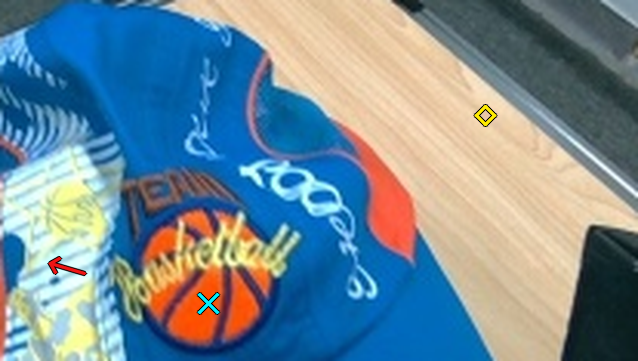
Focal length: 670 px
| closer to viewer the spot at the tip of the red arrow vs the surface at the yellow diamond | the spot at the tip of the red arrow |
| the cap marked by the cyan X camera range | 150 mm |
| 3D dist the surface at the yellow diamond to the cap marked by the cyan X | 443 mm |
